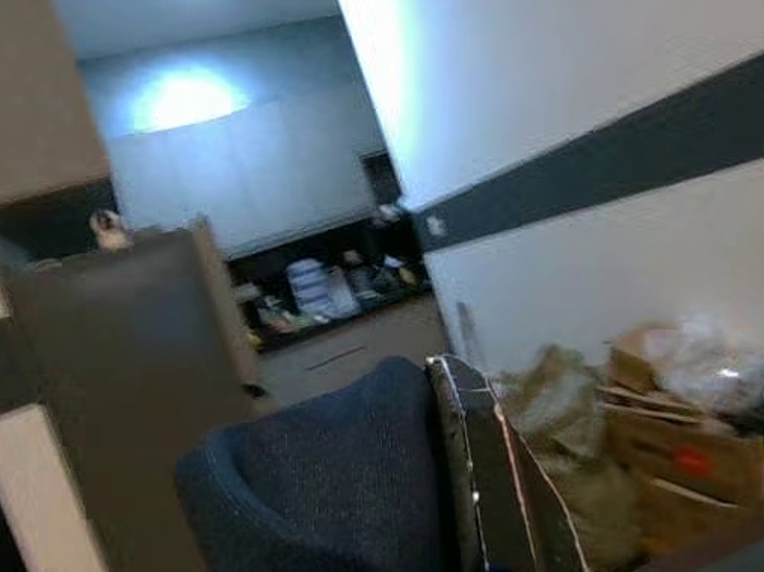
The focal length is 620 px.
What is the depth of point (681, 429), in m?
1.054
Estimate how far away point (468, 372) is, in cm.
9.8
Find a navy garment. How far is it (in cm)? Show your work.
Position in the image: (313, 504)
Endpoints: (207, 560), (446, 508)
Size in the image = sqrt((446 - 207)^2 + (560 - 508)^2) = 245 px
Actual size ≈ 3.0 cm
Depth = focal length * actual size / size in the image = 620 * 3.0 / 245 = 7.6 cm
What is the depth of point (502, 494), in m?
0.074
